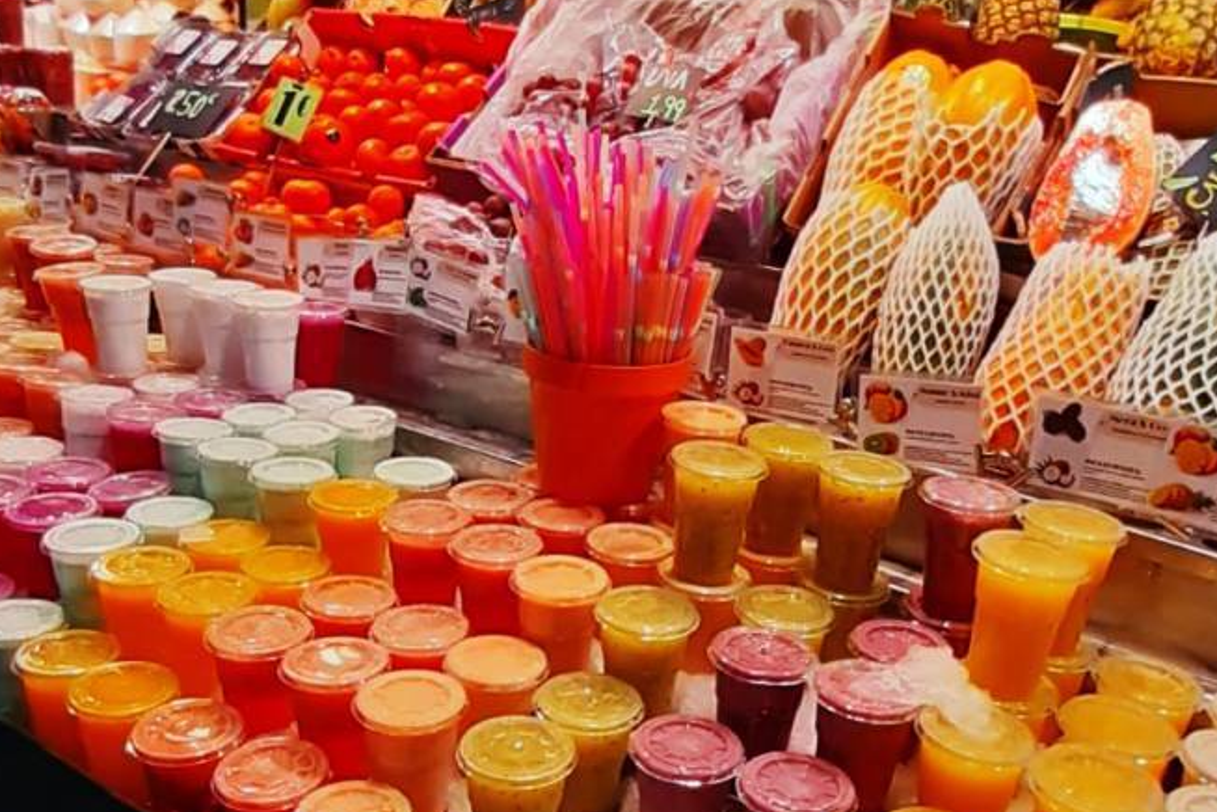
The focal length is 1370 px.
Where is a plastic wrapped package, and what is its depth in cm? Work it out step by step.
Location: (708, 77)
Endpoints: (501, 71), (849, 82)
Size in the image = sqrt((849 - 501)^2 + (82 - 71)^2) = 348 px
Physical size: about 43.4 cm
Depth = focal length * physical size / size in the image = 1370 * 43.4 / 348 = 170.9 cm
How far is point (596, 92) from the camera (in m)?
1.753
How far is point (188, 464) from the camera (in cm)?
121.3
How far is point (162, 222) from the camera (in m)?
1.756
